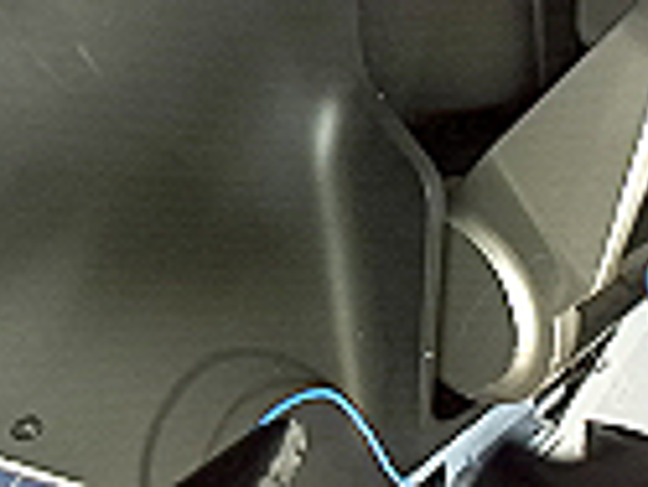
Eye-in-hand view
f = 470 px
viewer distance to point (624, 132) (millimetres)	161
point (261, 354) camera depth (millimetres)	224
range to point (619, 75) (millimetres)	158
